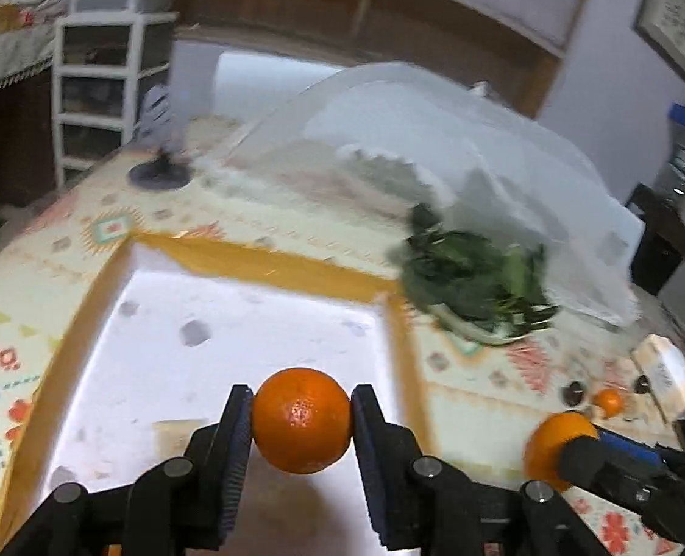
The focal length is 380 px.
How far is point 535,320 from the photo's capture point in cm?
36.3

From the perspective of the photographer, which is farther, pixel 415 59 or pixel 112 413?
pixel 415 59

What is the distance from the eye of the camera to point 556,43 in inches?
41.65

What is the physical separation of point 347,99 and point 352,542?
1.562 feet

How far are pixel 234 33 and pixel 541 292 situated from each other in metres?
1.446

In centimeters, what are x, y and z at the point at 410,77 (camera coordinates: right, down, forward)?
(10.2, -28.4, 47.1)

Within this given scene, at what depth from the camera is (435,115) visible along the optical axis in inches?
20.09

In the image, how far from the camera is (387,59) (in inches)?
50.81

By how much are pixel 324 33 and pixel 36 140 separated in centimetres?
122.5

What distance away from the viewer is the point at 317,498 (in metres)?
0.197

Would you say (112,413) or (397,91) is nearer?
(112,413)

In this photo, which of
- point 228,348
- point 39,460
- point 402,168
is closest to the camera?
point 39,460

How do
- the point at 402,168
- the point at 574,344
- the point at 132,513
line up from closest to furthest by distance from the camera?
the point at 132,513, the point at 574,344, the point at 402,168

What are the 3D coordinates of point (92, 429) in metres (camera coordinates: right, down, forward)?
(-0.150, 0.091, 0.176)

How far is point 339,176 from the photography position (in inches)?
19.64

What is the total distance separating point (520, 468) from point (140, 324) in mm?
328

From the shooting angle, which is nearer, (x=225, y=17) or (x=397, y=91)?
(x=397, y=91)

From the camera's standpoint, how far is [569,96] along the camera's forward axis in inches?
46.41

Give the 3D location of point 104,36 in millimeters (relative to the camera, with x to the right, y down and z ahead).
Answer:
(-787, -861, 901)

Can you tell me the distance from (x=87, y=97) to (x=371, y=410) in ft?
4.904

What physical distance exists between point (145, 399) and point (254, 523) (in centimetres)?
10.4

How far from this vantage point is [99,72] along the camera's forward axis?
0.963m

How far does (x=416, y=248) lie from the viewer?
38.2cm
